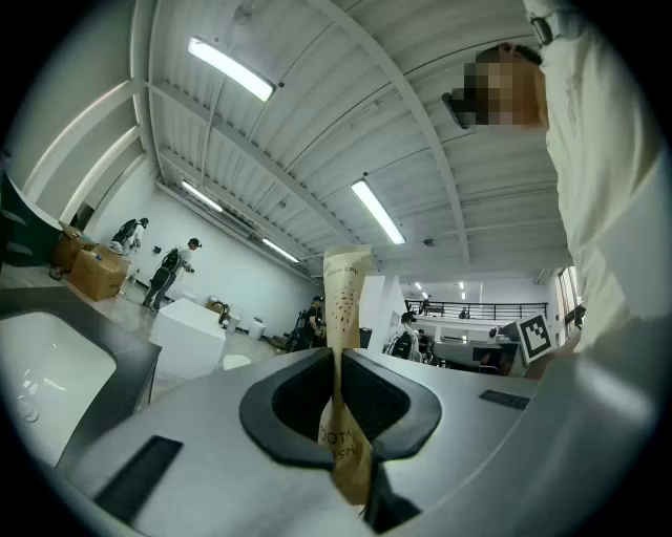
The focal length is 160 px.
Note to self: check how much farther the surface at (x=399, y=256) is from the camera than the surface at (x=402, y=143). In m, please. 2.06 meters
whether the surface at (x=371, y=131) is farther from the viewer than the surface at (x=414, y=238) no
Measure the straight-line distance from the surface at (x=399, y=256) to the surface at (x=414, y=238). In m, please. 0.78 meters
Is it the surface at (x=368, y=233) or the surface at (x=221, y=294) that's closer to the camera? the surface at (x=368, y=233)
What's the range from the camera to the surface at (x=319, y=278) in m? 6.08 meters
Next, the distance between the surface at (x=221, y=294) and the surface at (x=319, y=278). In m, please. 3.47 meters
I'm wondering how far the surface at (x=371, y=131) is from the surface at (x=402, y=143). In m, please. 0.36 meters
